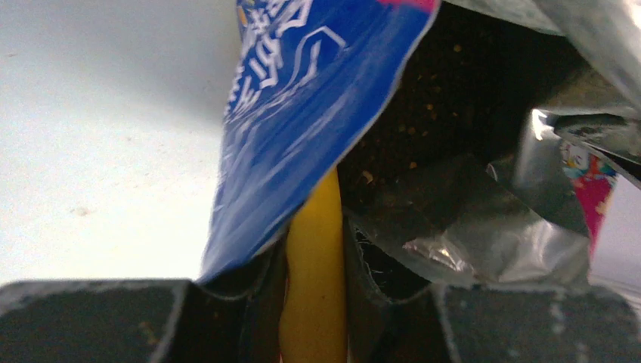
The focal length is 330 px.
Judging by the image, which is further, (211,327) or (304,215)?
(304,215)

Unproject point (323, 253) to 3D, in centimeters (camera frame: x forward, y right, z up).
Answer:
(11.8, 0.0, -2.6)

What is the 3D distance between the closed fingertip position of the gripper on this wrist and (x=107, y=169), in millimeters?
127

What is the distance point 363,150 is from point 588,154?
13.6 cm

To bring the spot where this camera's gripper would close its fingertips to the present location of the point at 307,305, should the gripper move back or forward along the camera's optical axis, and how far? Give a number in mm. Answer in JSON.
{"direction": "back", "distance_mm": 40}

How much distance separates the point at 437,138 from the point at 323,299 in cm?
19.0

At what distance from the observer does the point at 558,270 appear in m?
0.154

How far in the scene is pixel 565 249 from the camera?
154 mm

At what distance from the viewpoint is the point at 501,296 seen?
0.108 ft

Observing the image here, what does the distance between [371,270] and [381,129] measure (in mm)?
181

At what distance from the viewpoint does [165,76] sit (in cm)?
19.8

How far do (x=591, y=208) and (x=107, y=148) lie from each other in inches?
10.14

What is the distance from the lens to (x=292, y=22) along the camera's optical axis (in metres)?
0.135

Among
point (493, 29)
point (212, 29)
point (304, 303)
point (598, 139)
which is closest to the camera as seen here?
point (304, 303)

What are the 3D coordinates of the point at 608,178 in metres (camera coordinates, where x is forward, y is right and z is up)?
(0.158, 0.140, 0.002)

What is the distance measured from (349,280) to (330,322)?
0.021 metres

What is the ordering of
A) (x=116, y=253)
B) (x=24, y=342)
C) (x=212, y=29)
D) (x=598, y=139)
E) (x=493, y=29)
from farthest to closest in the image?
(x=493, y=29) → (x=212, y=29) → (x=116, y=253) → (x=598, y=139) → (x=24, y=342)

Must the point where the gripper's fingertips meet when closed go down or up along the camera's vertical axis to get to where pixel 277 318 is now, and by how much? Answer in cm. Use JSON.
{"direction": "down", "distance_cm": 1.9}

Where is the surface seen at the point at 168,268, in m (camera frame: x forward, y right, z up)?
(0.223, -0.107, -0.060)

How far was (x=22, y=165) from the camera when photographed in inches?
6.10

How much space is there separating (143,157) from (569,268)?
238 millimetres

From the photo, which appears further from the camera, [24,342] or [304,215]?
[304,215]

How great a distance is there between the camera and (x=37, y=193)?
16.1cm

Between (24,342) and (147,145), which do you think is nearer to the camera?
(24,342)

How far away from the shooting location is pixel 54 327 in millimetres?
31

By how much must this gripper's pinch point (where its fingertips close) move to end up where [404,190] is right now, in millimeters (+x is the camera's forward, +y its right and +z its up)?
(97, 64, 11)

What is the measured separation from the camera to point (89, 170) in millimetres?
176
